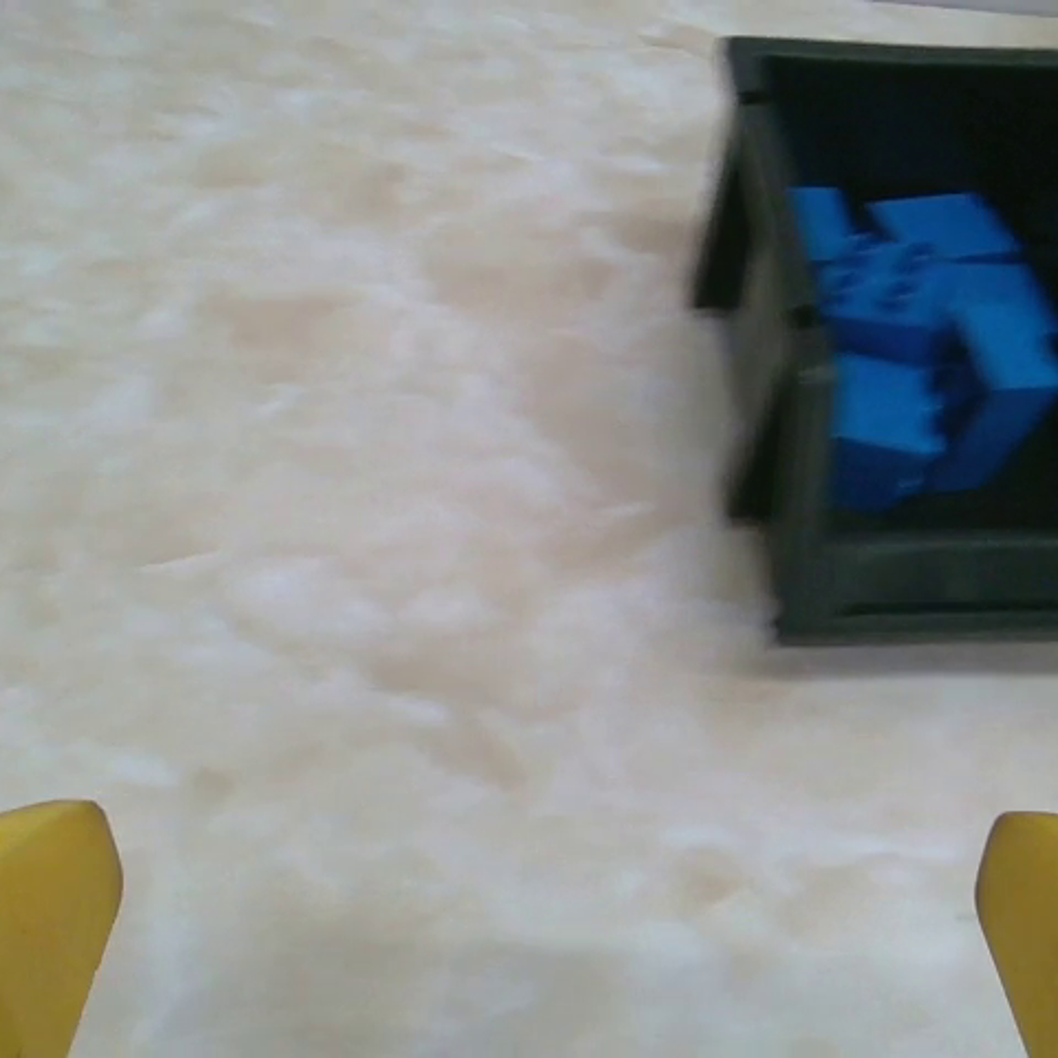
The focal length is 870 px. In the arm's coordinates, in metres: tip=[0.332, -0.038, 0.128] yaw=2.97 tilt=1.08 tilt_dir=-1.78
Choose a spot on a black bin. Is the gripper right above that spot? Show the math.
Black bin: at (1032, 571)
Where the gripper would land: (507, 1002)
Offset right in the picture ≈ 0.123 m
Offset up in the picture ≈ 0.089 m
Picture right, in the arm's axes = (cos(yaw), sin(yaw)) = (cos(2.97), sin(2.97)) = (-0.985, 0.171)
Picture up, in the arm's axes = (-sin(yaw), cos(yaw)) = (-0.171, -0.985)
Move = offset right × picture right + offset up × picture up = 0.123 × (-0.985, 0.171) + 0.089 × (-0.171, -0.985) = (-0.136, -0.067) m
Target = tip + move = (0.332, -0.038) + (-0.136, -0.067) = (0.196, -0.105) m
Distance to move = √((-0.136)² + (-0.067)²) = 0.152 m
Lined up (within 0.02 m)? 0.152 ≥ 0.02, so no
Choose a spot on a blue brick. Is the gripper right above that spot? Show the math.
Blue brick: at (959, 225)
Where the gripper would land: (507, 1002)
Offset right in the picture ≈ 0.142 m
Offset up in the picture ≈ 0.225 m
Picture right, in the arm's axes = (cos(yaw), sin(yaw)) = (cos(2.97), sin(2.97)) = (-0.985, 0.171)
Picture up, in the arm's axes = (-sin(yaw), cos(yaw)) = (-0.171, -0.985)
Move = offset right × picture right + offset up × picture up = 0.142 × (-0.985, 0.171) + 0.225 × (-0.171, -0.985) = (-0.178, -0.197) m
Target = tip + move = (0.332, -0.038) + (-0.178, -0.197) = (0.154, -0.235) m
Distance to move = √((-0.178)² + (-0.197)²) = 0.266 m
Lined up (within 0.02 m)? 0.266 ≥ 0.02, so no
